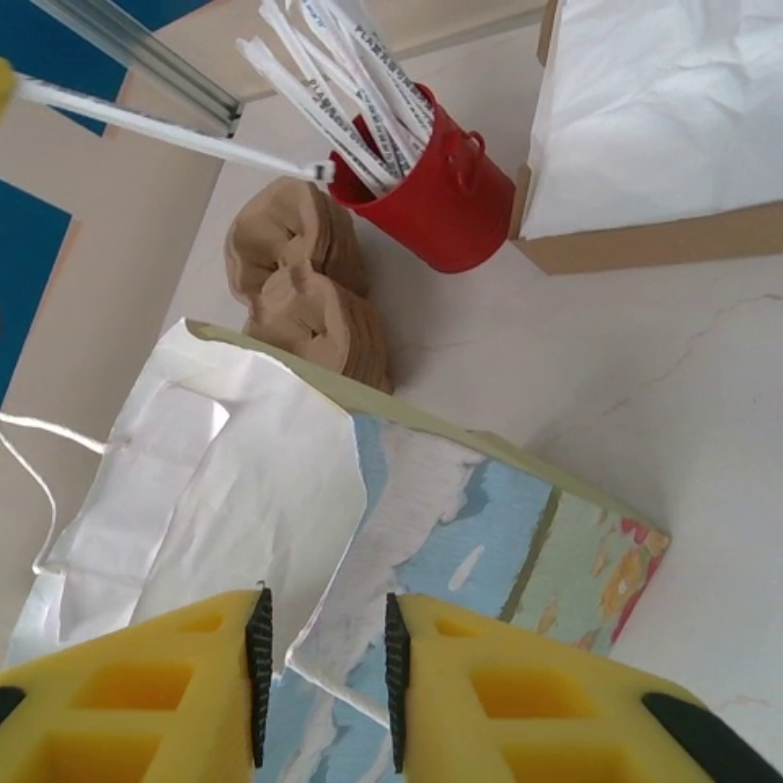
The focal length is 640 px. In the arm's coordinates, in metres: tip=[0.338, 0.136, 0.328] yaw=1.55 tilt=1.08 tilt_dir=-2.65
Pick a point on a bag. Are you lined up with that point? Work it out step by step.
Bag: at (227, 488)
Where the gripper would land, going straight down: (765, 660)
Error right in the picture: about -0.181 m
Error up in the picture: about 0.078 m
Picture right, in the arm's axes = (cos(yaw), sin(yaw)) = (cos(1.55), sin(1.55)) = (0.021, 1.000)
Picture up, in the arm's axes = (-sin(yaw), cos(yaw)) = (-1.000, 0.021)
Move = error right * picture right + error up * picture up = -0.181 * (0.021, 1.000) + 0.078 * (-1.000, 0.021) = (-0.082, -0.179) m
Goal = tip + move = (0.338, 0.136) + (-0.082, -0.179) = (0.256, -0.043) m
Distance to move = sqrt((-0.082)^2 + (-0.179)^2) = 0.197 m
Lined up (within 0.02 m)? 0.197 >= 0.02, so no
